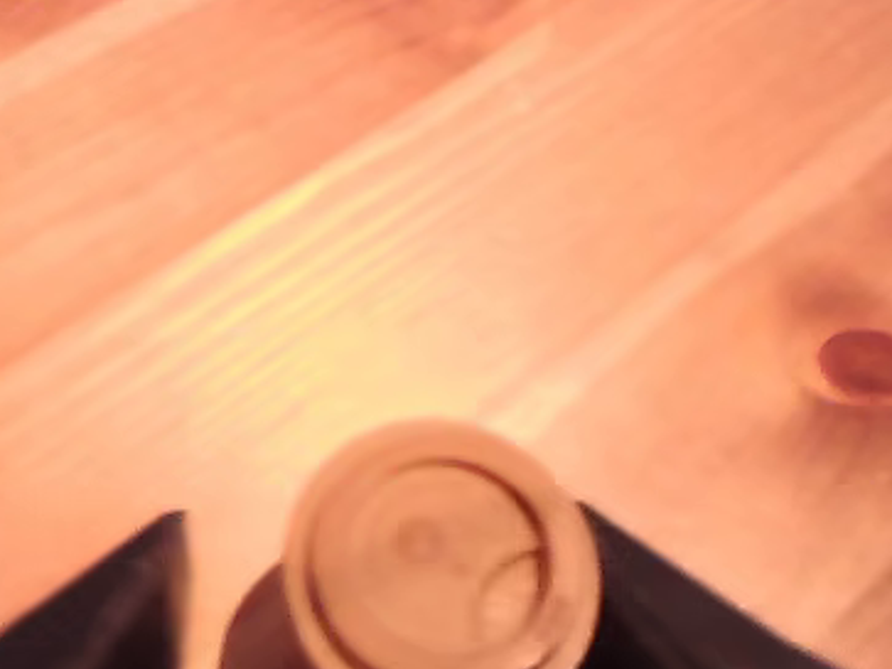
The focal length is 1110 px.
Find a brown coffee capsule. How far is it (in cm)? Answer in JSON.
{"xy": [443, 581], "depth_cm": 10.5}
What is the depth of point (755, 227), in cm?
16.7
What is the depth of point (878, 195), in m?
0.17
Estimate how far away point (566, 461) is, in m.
0.14
